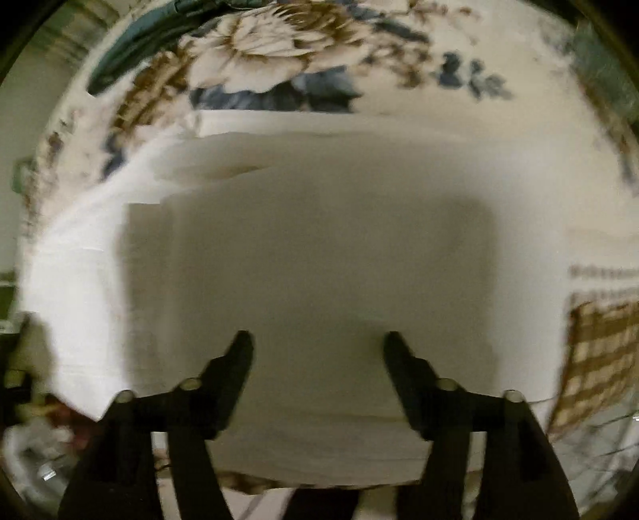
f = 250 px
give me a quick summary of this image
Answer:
A wrist-camera view of two black gripper fingers over a white cloth laid on floral-patterned fabric.
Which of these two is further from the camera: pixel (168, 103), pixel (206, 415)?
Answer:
pixel (168, 103)
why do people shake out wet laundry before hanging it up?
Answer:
It loosens wrinkles and helps the fabric dry faster.
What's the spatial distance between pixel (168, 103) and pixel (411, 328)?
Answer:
about 17.4 cm
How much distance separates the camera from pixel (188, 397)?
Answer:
about 6.5 cm
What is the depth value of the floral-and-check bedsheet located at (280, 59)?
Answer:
about 8.5 cm
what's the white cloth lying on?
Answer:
The floral-patterned fabric
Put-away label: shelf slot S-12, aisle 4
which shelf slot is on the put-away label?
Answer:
S-12
